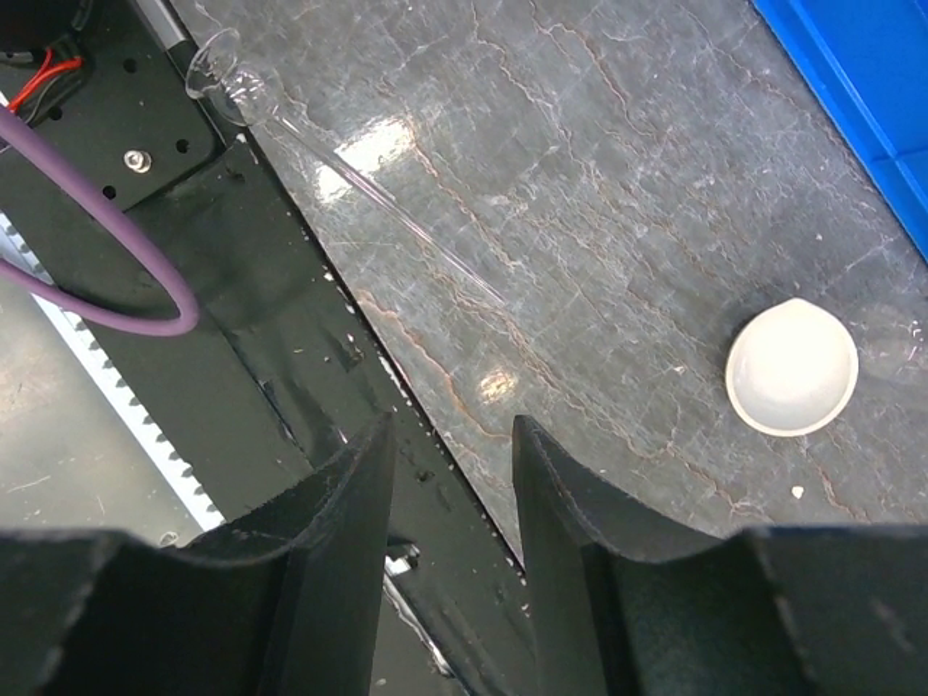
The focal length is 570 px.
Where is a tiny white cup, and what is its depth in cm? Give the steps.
Position in the image: (790, 370)
Edges: (743, 419), (840, 322)
Span in the image = √((840 - 743)² + (419 - 322)²) = 137 px
Real span ≈ 6.6 cm
Distance from the camera = focal length × real span / span in the image = 570 × 6.6 / 137 = 27.5 cm
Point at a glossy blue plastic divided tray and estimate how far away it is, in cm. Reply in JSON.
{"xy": [859, 51], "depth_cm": 23.7}
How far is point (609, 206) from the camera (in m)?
0.279
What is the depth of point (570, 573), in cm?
7.4
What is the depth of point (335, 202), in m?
0.272
